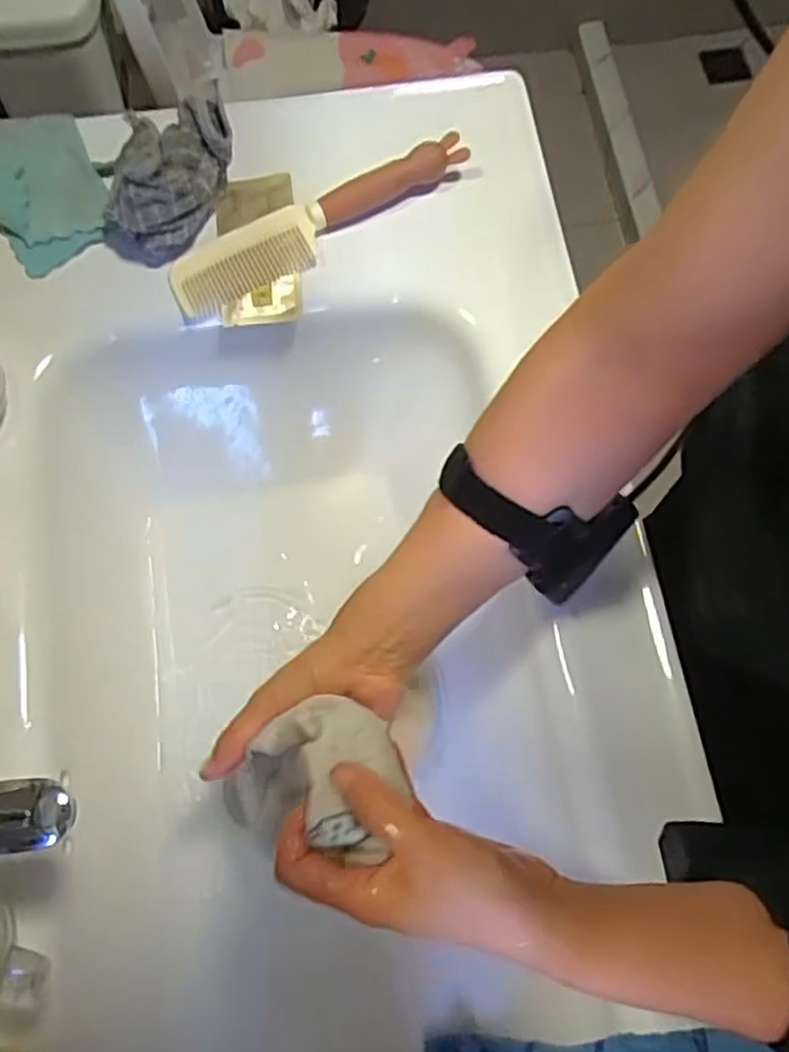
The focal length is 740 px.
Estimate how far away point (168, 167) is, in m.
0.485
